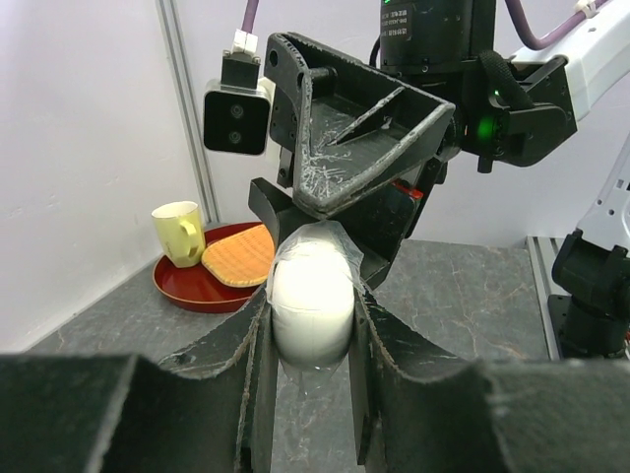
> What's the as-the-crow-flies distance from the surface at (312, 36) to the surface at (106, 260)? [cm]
~57.6 cm
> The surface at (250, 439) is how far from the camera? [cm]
The surface at (250, 439) sits about 7.4 cm away.
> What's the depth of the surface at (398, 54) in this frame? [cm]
It's 23.4 cm away.
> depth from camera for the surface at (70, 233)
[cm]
65.4 cm or so.
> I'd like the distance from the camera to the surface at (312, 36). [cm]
I'd say 72.8 cm.
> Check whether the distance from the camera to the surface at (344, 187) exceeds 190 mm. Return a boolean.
False
